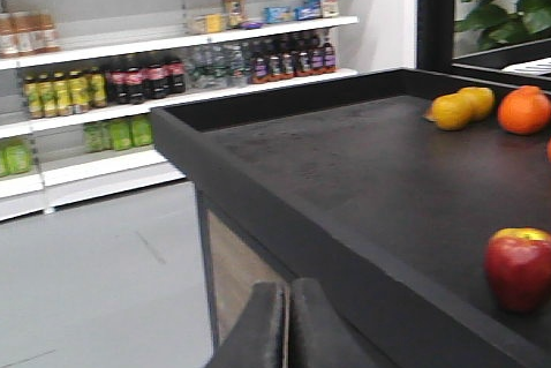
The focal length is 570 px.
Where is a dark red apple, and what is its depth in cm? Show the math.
Position in the image: (525, 264)
Opposite edges: (525, 227), (525, 312)
Apparent size = 312 - 227 = 85 px
Physical size ≈ 8.3 cm
Depth = focal length · physical size / apparent size = 570 · 8.3 / 85 = 55.7 cm
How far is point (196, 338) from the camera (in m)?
1.700
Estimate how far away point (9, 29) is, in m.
2.600
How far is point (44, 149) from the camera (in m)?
2.979
